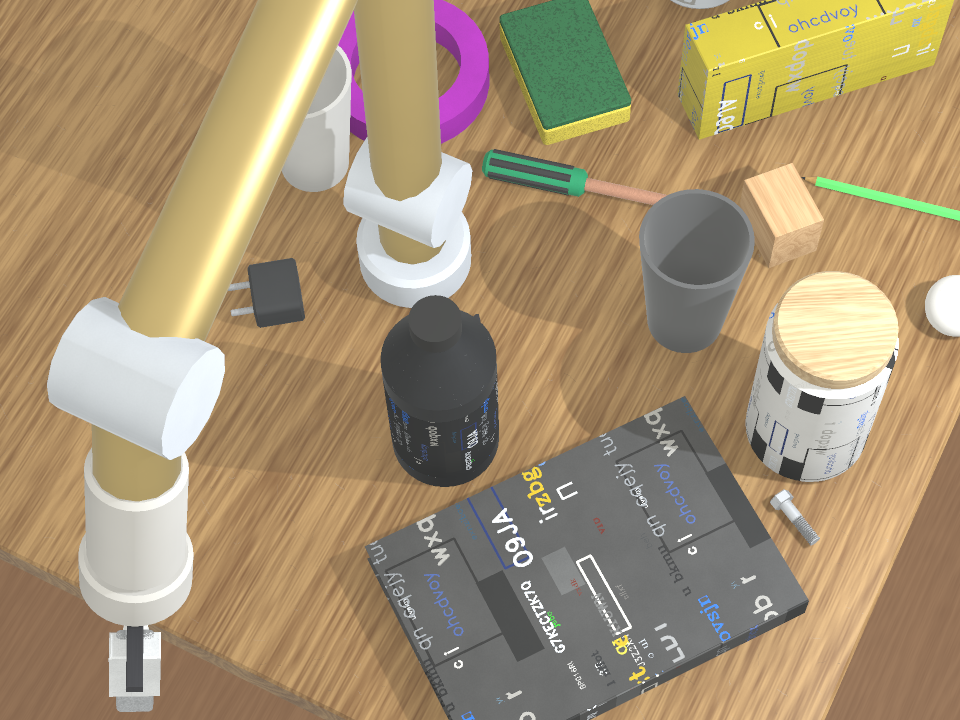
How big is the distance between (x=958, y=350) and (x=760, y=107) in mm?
214

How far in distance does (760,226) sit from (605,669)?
1.045ft

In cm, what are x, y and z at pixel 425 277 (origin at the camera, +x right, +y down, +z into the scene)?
(-3.5, -5.3, 130.6)

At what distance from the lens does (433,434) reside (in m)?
1.21

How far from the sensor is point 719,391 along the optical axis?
130.4 centimetres

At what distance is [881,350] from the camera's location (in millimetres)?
1151

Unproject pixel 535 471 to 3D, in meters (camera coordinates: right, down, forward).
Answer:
(0.034, 0.069, 1.258)

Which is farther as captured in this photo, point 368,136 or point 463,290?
point 463,290

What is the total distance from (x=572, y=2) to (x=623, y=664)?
47.8cm

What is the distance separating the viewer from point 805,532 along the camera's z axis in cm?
125.1

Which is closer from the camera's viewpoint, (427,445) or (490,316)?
(427,445)

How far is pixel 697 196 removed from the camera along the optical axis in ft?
4.10

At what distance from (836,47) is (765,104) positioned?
0.208 feet

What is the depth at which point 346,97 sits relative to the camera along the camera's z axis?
1.29 metres

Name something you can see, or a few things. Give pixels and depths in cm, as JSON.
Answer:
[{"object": "box", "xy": [800, 55], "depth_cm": 133.7}, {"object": "block", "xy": [781, 215], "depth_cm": 131.3}]

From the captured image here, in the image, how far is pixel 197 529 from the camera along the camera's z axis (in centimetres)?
127.0

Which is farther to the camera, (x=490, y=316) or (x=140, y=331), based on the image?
(x=490, y=316)

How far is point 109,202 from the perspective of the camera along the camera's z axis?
4.518ft
